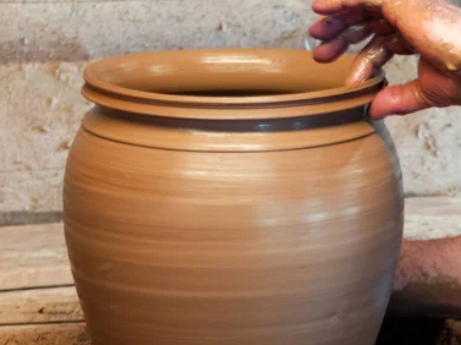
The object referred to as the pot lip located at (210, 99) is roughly 26cm long.
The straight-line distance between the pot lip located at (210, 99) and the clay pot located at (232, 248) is 13cm.
